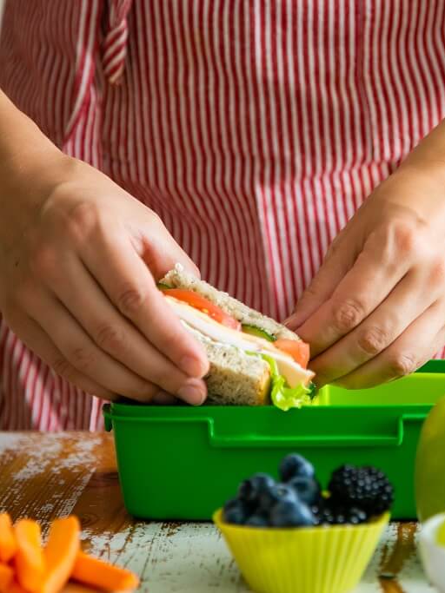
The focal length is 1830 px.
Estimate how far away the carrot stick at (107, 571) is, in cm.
72.7
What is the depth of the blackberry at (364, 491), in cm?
71.6
